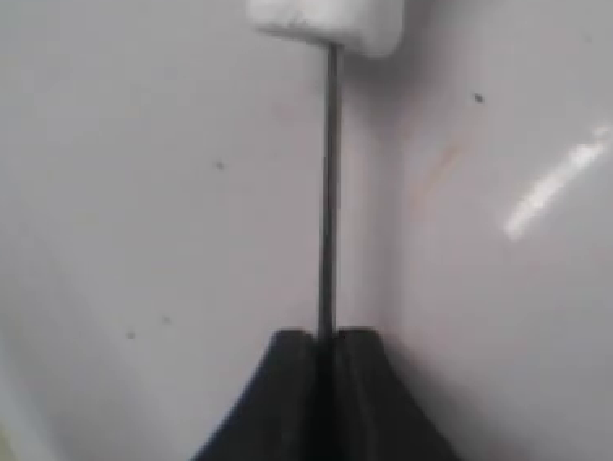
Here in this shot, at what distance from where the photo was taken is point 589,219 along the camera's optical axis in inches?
4.32

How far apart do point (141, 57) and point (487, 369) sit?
0.215 feet

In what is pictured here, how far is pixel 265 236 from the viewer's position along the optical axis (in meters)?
0.11

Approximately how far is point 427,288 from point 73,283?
5.1 cm

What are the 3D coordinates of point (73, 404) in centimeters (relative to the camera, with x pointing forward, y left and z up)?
(12.0, 3.4, -2.5)

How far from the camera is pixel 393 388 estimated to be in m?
0.10

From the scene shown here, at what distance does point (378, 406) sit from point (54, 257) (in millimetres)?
53

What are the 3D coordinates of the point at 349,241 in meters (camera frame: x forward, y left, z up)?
(0.113, -0.006, -0.001)

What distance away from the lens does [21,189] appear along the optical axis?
0.12 metres

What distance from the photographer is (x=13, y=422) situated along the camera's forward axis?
4.88 inches

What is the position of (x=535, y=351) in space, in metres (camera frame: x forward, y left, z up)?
(0.114, -0.033, -0.017)

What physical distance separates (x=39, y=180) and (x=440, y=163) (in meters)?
0.06

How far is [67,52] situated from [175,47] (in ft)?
0.05

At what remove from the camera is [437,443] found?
0.286ft

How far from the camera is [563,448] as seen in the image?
0.12 m

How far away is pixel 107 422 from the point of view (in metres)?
0.12

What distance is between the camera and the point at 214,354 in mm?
117
